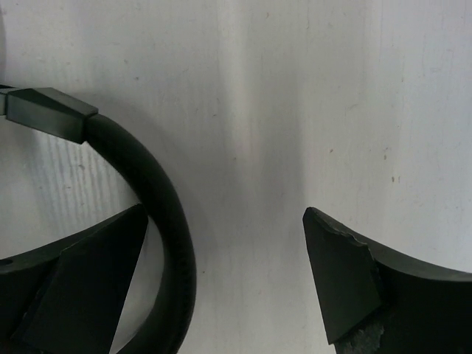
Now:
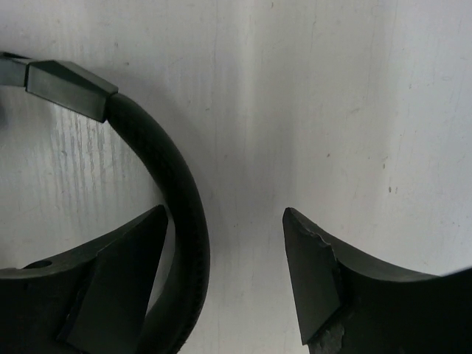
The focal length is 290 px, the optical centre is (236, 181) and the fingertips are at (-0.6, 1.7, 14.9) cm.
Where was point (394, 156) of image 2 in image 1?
[394, 147]
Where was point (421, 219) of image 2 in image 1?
[425, 205]
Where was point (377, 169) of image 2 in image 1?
[379, 161]
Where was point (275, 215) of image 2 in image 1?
[285, 213]
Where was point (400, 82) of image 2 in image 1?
[392, 77]
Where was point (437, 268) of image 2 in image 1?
[446, 253]
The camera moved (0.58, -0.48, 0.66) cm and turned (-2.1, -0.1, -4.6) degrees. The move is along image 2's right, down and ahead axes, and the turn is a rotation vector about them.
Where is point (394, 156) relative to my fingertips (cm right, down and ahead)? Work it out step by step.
Match in image 1: (394, 147)
Lens distortion: small
Corrected for the turn = (394, 147) rotated by (2.1, 0.1, 4.6) degrees = (398, 149)
Parallax in y = 149 - 156 = -7 px, too small to triangulate
Depth ≈ 15.9 cm
Right of the camera = (x - centre x) · depth / focal length = (394 - 236) · 15.9 / 290 = 8.7 cm
Down from the camera = (y - centre y) · depth / focal length = (156 - 181) · 15.9 / 290 = -1.4 cm
Offset = (right, down, depth) - fingertips = (8.7, -1.4, 15.9) - (-0.6, 1.7, 14.9) = (9.3, -3.1, 1.0) cm
Between the fingers? no
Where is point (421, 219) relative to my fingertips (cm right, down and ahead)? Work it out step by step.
Match in image 1: (425, 205)
Lens distortion: small, but the point shifts too little to triangulate reliably
Depth ≈ 17.5 cm
Right of the camera = (x - centre x) · depth / focal length = (421 - 236) · 17.5 / 290 = 11.2 cm
Down from the camera = (y - centre y) · depth / focal length = (219 - 181) · 17.5 / 290 = 2.3 cm
Offset = (right, down, depth) - fingertips = (11.2, 2.3, 17.5) - (-0.6, 1.7, 14.9) = (11.8, 0.6, 2.6) cm
Between the fingers? no
